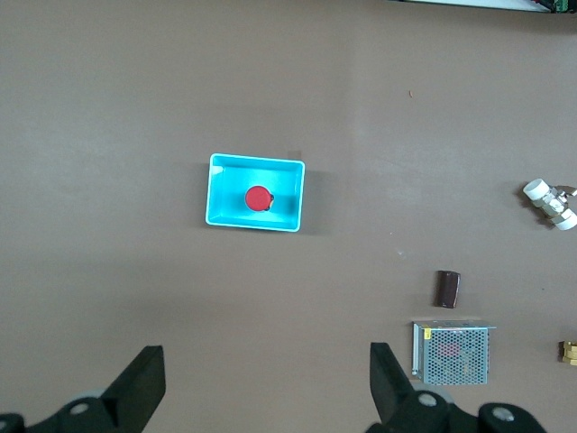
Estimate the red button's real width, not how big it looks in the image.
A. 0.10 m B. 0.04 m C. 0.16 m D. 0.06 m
B.
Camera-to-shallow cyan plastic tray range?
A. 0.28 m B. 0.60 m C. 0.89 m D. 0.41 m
B.
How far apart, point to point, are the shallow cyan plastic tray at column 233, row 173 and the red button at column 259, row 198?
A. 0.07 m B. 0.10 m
B.
